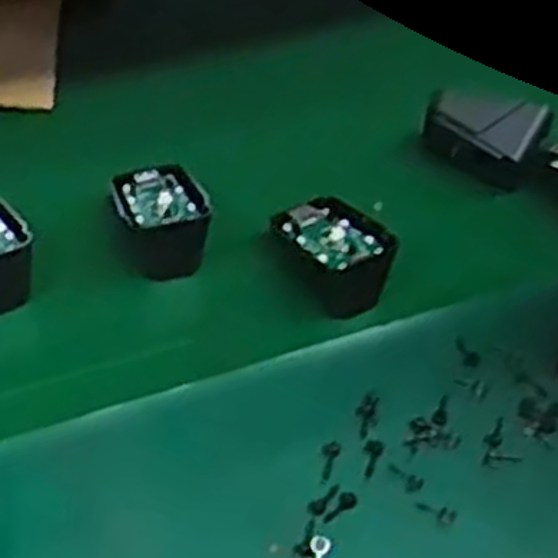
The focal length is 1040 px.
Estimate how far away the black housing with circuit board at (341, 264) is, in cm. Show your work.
Edges: (293, 206), (374, 306)
Physical span ≈ 6.7 cm
Span in pixels = √((374 − 293)² + (306 − 206)²) = 129 px
Depth = focal length × physical span / span in pixels = 1040 × 6.7 / 129 = 54.0 cm
